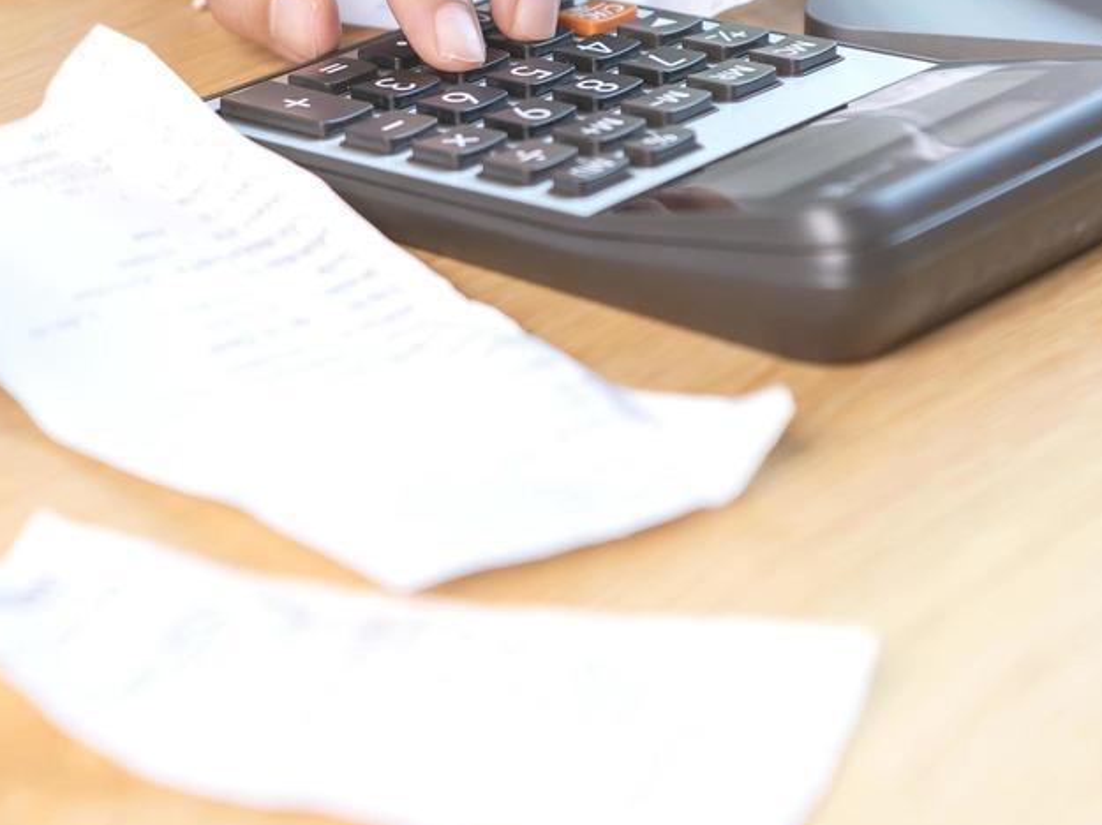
**Give the 3D distance separating the calculator keypad at [559, 106] and the paper slip at [265, 339]. (Unit: centimetres)**
7.5 centimetres

